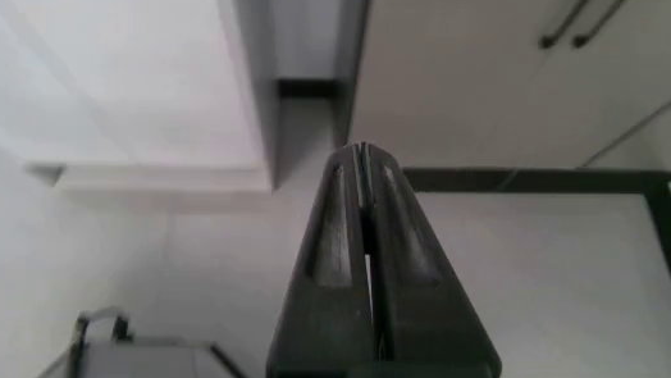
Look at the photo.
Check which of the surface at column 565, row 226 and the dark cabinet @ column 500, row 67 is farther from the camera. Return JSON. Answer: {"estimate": "surface at column 565, row 226"}
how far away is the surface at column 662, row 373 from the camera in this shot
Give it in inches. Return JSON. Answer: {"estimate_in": 42.8}
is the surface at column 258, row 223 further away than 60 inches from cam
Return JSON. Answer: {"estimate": false}
